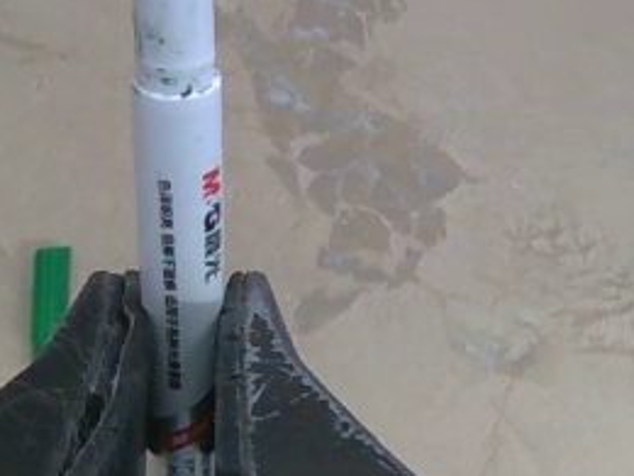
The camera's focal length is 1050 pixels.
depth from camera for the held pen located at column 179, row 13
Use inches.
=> I'd say 4 in.
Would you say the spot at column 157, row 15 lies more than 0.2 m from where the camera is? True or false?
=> false
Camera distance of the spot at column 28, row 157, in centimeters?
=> It's roughly 37 cm from the lens.
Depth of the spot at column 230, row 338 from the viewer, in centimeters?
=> Close to 11 cm.
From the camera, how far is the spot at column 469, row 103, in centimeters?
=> The depth is 48 cm.
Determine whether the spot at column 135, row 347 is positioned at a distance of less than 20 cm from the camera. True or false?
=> true
